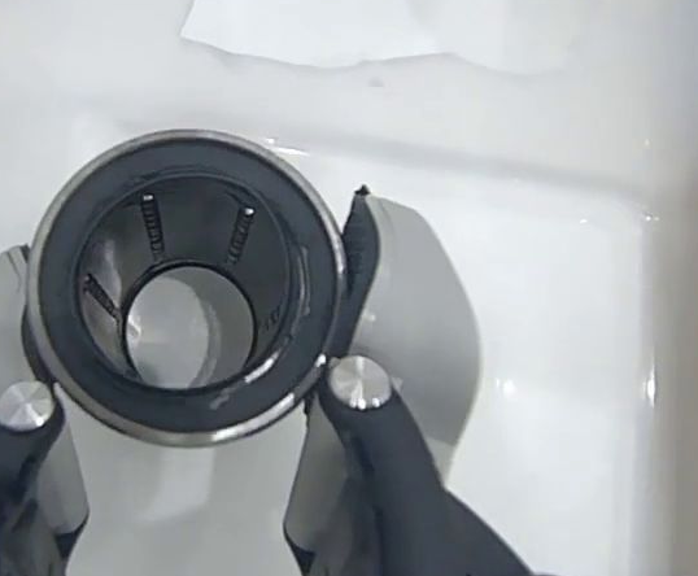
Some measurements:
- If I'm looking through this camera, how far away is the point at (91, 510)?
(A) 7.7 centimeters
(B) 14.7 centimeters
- (B)
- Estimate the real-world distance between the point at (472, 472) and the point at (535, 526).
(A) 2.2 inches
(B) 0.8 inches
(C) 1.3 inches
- (B)
